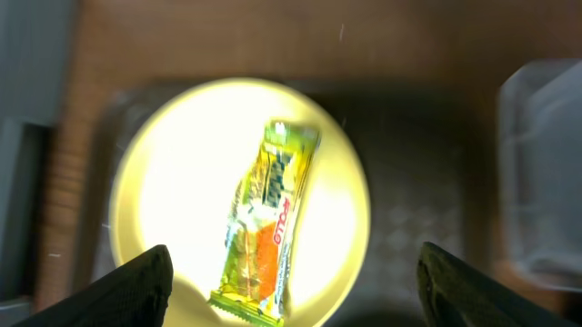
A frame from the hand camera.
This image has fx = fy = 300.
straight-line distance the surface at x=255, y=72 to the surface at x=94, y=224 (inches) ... 7.3
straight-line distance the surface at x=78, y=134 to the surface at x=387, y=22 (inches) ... 11.0
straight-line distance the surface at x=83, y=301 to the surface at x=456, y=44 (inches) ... 9.8
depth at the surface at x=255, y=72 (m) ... 0.238
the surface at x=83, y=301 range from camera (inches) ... 2.4
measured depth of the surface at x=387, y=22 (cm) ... 22.3
